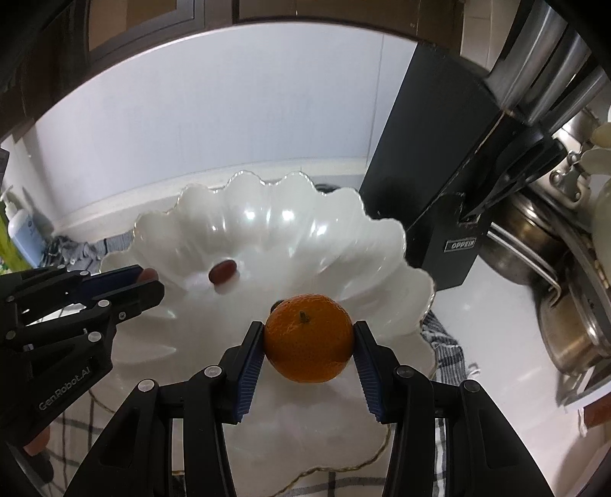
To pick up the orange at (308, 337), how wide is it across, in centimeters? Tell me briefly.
The real-world width of the orange at (308, 337) is close to 4.2 centimeters.
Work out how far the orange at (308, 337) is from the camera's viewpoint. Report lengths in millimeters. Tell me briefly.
The range from the camera to the orange at (308, 337) is 98 millimeters.
